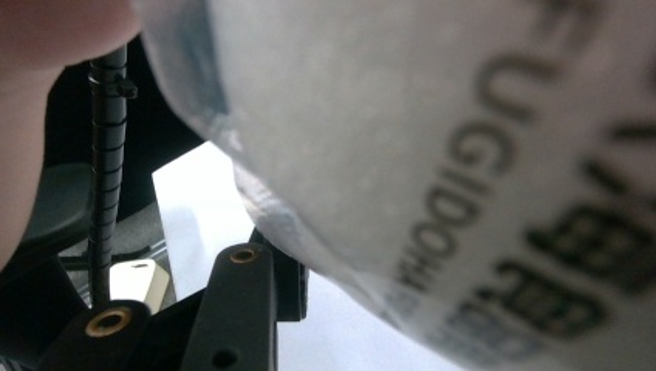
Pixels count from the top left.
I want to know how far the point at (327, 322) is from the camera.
I'd say 21.6 cm.

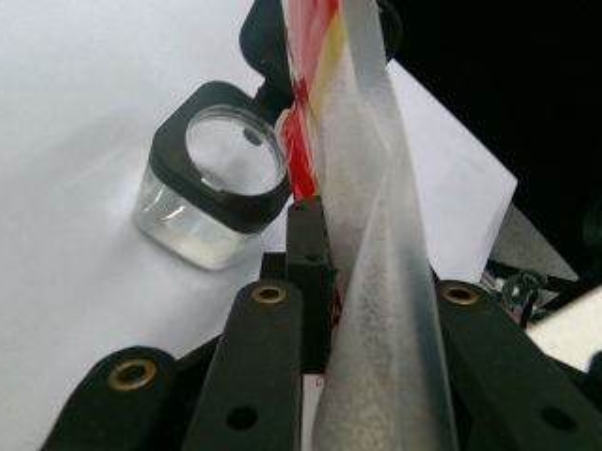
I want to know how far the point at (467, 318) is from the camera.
I'd say 7.2 cm.

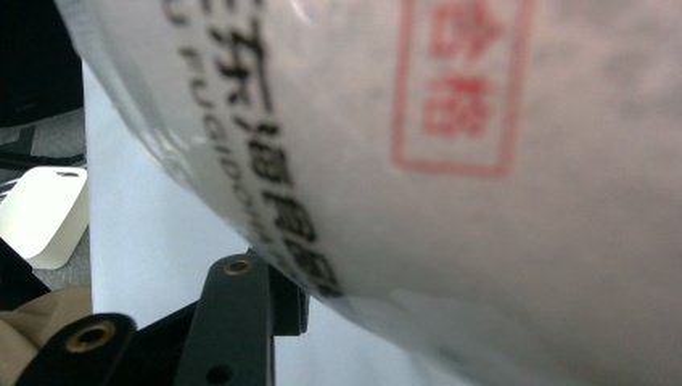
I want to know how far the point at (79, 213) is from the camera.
I'd say 96.2 cm.

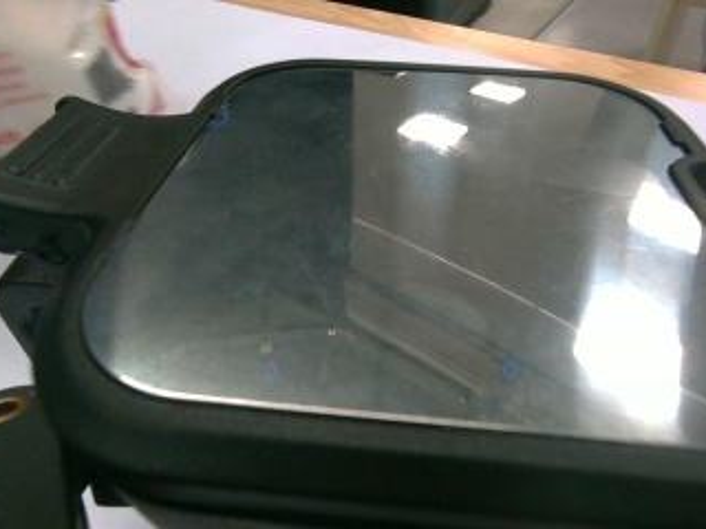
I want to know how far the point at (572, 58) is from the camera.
I'd say 32.6 cm.

